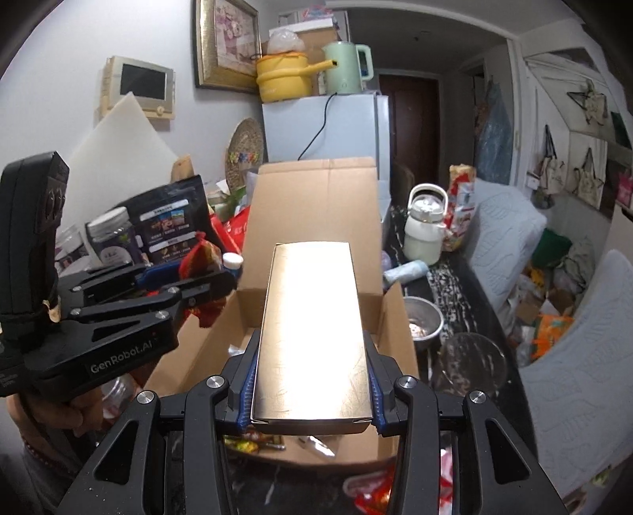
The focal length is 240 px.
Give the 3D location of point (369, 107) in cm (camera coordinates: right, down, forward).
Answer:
(22.0, -62.1, 76.5)

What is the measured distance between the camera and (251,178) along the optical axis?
1.795 feet

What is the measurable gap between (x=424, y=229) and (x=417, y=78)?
3.604 m

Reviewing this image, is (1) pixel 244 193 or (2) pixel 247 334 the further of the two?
(1) pixel 244 193

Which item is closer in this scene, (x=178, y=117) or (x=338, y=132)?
(x=178, y=117)

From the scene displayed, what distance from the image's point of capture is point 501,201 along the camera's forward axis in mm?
524

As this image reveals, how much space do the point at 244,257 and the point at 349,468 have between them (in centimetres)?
33.9

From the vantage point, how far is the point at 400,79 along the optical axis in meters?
2.571

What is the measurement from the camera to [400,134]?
3078 millimetres

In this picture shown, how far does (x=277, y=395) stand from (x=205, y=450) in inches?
1.50

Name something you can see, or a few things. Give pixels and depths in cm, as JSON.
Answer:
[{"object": "dark marbled tabletop", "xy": [447, 281], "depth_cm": 49.7}, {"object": "gold box", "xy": [313, 317], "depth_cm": 10.8}, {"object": "white kettle", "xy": [423, 234], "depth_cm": 50.2}, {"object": "metal bowl", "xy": [423, 323], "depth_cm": 37.6}]

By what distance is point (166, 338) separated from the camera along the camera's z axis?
9.5 cm

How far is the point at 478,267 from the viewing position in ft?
1.830

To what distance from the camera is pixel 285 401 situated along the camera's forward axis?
0.079m

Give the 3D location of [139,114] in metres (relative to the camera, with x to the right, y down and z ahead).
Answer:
(-0.378, -0.341, 0.350)

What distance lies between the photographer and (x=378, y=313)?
0.366 metres

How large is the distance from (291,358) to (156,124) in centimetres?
65.5

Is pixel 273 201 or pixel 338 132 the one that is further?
pixel 338 132
